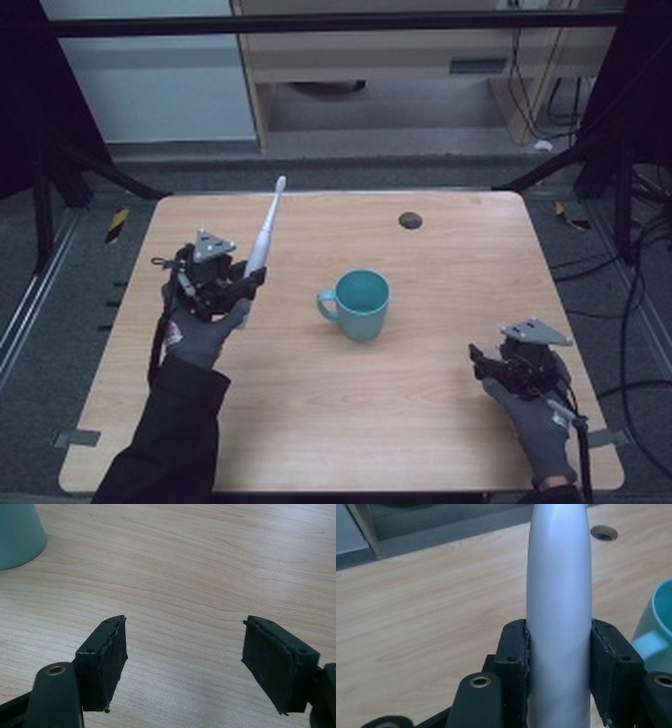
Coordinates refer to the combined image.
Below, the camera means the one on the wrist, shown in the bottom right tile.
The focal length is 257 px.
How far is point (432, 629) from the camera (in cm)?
31.5
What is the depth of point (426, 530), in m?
1.413
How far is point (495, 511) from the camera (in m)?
1.547
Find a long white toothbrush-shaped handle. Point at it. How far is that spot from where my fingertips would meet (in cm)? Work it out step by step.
Where the fingertips would meet: at (553, 640), depth ≈ 11.2 cm
Long white toothbrush-shaped handle: at (558, 602), depth ≈ 8.8 cm
Forward = object depth − fingertip depth = 8.8 − 11.2 = -2.4 cm
Right of the fingertips ≈ 0.0 cm
Down from the fingertips ≈ -1.4 cm
Total distance = √(forward² + right² + down²) = √((-2.4)² + 0.0² + (-1.4)²) = 2.8 cm
